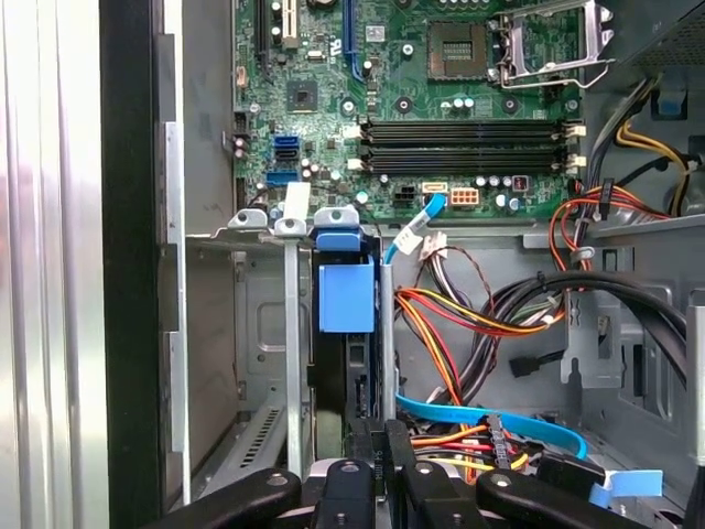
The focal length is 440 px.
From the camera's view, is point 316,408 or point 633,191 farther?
point 633,191

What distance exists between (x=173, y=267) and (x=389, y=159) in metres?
0.19

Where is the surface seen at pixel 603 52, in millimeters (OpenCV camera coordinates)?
(164, -142, 281)

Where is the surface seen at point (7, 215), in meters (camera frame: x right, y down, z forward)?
(-0.262, -0.042, 0.327)

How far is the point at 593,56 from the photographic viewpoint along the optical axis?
0.931ft

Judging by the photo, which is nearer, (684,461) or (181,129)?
(181,129)

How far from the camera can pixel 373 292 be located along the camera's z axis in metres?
0.17

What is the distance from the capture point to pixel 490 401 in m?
0.33

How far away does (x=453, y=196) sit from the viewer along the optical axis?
299mm

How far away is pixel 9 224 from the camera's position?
327mm

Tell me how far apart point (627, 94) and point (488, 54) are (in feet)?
0.35

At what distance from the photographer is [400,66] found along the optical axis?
30.8 cm

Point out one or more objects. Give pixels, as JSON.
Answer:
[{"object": "blue flat data cable", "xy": [446, 413]}]

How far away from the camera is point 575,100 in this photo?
0.31 metres

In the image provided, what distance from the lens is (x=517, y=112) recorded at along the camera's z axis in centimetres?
30.8

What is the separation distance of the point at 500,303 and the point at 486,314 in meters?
0.01

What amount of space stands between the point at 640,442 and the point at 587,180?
0.17 m

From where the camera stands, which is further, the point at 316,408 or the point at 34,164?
the point at 34,164
